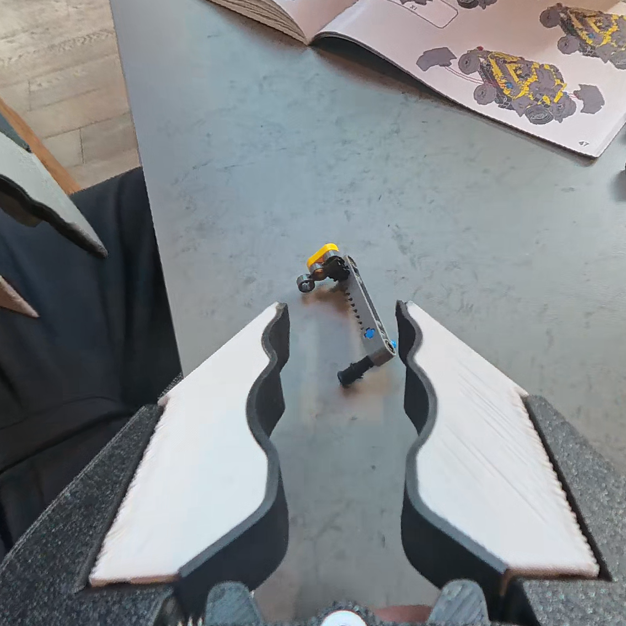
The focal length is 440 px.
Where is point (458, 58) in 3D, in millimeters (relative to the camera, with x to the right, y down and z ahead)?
(82, -138, 254)

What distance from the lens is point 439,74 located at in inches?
9.84

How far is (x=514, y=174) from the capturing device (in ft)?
0.702

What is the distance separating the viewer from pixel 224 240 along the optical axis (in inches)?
8.71

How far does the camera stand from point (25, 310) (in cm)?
24.8

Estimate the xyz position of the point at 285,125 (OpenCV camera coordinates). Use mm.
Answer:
(-13, -100, 256)

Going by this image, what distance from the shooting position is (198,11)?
1.070 ft

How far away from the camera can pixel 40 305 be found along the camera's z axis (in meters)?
0.362

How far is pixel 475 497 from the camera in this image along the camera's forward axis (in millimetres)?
69

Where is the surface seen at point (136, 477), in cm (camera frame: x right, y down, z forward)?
(-3.0, 2.9, 7.6)

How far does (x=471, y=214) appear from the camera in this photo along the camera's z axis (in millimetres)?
206

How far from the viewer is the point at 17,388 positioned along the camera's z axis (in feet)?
1.055
